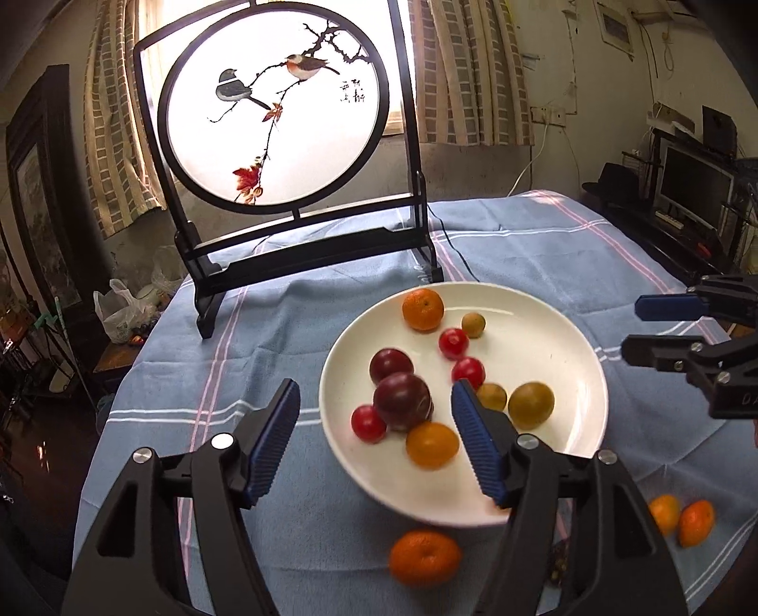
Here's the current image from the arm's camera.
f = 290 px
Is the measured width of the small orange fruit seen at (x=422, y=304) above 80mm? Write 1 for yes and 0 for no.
0

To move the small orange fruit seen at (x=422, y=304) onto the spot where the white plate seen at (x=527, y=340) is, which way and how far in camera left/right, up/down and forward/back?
Right 113mm, down 38mm, back 16mm

